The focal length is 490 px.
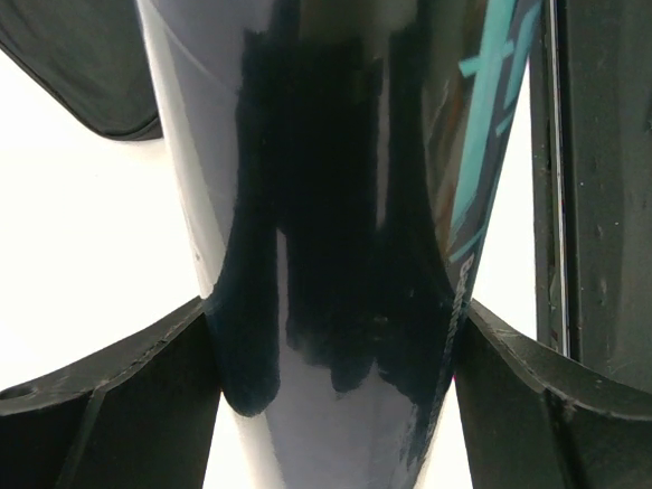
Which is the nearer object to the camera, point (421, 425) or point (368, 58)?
point (368, 58)

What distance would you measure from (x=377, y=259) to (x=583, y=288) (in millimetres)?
272

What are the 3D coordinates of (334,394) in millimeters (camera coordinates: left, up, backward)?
(-2, -33, -108)

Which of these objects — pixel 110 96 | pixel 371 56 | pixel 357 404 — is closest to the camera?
pixel 371 56

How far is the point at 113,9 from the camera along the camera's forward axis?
0.945 ft

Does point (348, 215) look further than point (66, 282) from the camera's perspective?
No

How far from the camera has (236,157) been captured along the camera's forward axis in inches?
3.04

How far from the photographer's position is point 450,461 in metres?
0.306

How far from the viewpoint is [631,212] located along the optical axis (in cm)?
30.6

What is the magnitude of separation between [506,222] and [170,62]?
0.888 ft

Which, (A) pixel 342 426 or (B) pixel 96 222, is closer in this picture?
(A) pixel 342 426

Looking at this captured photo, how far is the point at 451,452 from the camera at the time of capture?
1.004 ft

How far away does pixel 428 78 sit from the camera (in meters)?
0.072

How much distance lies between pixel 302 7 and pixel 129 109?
0.822 feet

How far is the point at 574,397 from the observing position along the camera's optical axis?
6.9 centimetres

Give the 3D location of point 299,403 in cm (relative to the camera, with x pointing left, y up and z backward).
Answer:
(0.6, -3.6, -11.0)

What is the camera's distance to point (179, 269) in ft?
0.989

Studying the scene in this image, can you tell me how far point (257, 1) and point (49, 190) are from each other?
283 mm

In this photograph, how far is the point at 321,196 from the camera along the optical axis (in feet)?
0.257

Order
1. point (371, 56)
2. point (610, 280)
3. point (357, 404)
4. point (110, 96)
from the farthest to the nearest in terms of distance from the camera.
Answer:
point (610, 280) → point (110, 96) → point (357, 404) → point (371, 56)

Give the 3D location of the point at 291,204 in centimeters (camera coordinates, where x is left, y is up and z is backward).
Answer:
(0.5, 0.7, -8.0)

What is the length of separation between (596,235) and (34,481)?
32.7 cm

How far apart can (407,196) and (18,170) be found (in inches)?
11.53
